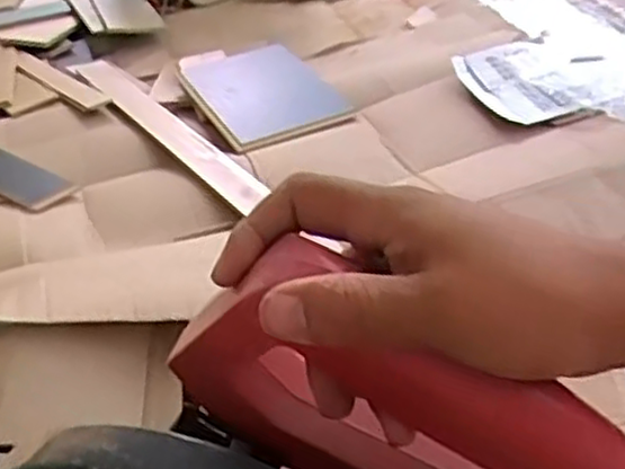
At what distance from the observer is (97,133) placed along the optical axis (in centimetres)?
121.2

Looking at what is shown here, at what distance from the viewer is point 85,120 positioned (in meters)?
1.245

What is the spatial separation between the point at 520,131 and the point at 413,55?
318 mm

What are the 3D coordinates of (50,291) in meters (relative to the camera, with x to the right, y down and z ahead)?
(-0.261, 0.056, 0.801)

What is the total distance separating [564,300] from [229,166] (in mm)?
854

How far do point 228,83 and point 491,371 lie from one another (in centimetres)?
105.7

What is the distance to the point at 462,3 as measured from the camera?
147.0 cm

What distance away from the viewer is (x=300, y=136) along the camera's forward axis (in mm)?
1123

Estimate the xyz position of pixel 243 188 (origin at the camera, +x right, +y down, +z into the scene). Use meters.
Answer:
(-0.088, -0.059, 1.040)

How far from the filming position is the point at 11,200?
1.076m

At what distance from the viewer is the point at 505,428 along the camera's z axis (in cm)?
29.5

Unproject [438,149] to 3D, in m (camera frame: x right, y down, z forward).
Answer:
(0.173, -0.116, 1.116)

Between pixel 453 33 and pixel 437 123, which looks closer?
pixel 437 123

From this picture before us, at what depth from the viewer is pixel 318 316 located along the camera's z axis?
280 millimetres

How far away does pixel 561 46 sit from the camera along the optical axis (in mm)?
1266

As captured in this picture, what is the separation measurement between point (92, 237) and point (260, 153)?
25.6 centimetres

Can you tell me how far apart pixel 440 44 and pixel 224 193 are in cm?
52.0

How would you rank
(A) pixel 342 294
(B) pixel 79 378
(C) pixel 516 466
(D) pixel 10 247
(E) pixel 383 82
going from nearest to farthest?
(A) pixel 342 294
(C) pixel 516 466
(B) pixel 79 378
(D) pixel 10 247
(E) pixel 383 82

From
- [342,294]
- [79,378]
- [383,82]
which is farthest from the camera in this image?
[383,82]

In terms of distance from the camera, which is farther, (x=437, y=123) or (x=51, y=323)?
(x=437, y=123)

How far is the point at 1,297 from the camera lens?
2.565 feet

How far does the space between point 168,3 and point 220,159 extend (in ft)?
2.133

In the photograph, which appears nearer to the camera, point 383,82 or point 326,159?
point 326,159
